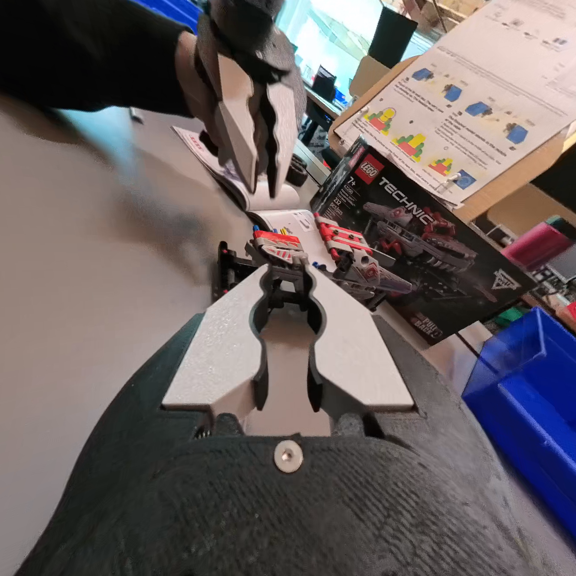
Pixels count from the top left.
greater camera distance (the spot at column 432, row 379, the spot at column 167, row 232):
the spot at column 167, row 232
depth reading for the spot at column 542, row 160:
35.8 centimeters
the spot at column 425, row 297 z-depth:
33.6 centimeters
